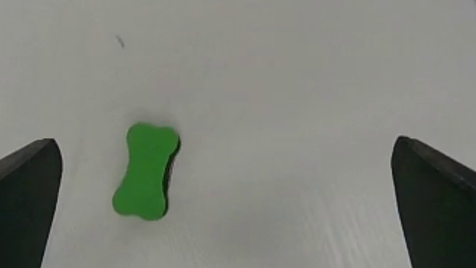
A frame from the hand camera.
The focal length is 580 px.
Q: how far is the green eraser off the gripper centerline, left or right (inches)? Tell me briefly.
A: About 2.6 inches to the left.
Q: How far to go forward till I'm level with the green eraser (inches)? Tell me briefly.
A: Roughly 5.3 inches ahead of the tips.
